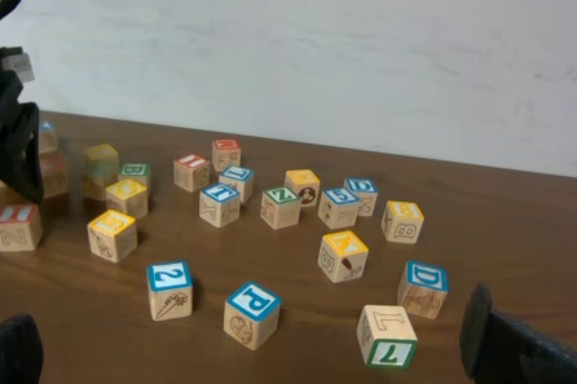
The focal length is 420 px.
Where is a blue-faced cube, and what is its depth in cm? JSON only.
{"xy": [423, 283], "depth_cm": 32.5}
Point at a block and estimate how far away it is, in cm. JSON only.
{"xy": [254, 304], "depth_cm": 29.3}
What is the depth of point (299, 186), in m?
0.45
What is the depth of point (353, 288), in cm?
36.0
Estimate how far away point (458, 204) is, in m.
0.50
